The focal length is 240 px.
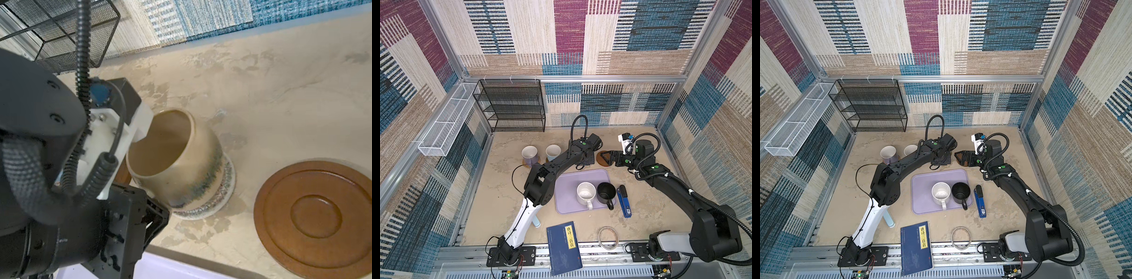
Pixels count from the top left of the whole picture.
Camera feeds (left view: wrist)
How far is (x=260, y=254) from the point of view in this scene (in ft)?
0.85

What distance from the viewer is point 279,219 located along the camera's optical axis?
26.3 centimetres

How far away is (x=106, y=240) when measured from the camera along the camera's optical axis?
0.544ft

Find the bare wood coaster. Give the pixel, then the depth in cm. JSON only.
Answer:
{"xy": [323, 220], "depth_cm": 25.1}

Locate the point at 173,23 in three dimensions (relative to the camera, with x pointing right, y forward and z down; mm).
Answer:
(-31, 513, -217)

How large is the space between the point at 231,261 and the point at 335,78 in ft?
0.78

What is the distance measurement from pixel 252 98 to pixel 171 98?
138 mm

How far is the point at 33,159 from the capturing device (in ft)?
0.24

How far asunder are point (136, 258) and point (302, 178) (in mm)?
195

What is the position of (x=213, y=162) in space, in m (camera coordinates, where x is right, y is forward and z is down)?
(0.026, 0.249, 0.022)

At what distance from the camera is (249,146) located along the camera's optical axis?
0.33m

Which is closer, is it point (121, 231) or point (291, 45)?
point (121, 231)

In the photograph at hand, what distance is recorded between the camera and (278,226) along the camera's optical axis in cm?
26.0

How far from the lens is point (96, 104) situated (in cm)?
18.7

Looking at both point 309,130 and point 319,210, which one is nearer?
point 319,210

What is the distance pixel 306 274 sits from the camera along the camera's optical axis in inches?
9.00

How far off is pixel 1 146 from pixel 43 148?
0.042ft

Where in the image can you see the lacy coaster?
[222, 191]

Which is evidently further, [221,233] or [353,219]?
[221,233]
